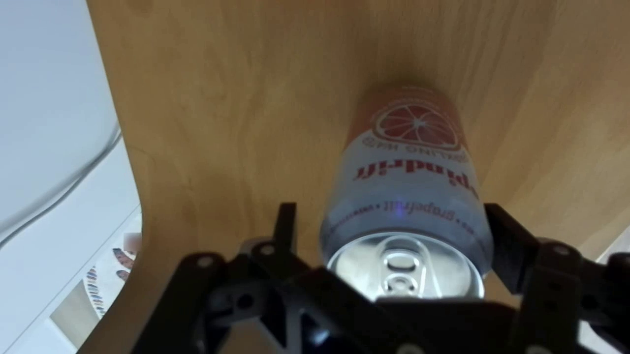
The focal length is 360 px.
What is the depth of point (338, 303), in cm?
8.6
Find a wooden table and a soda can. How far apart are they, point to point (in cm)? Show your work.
Wooden table: pixel (236, 122), depth ≈ 24.4 cm
Soda can: pixel (403, 196), depth ≈ 12.8 cm
Gap in the image plane ≈ 9.6 cm
Depth gap = 24.4 − 12.8 = 11.6 cm
Distance = √(gap in the image plane² + depth gap²) = √(9.6² + 11.6²) = 15.1 cm
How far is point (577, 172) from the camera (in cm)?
22.4
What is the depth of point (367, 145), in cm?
16.1
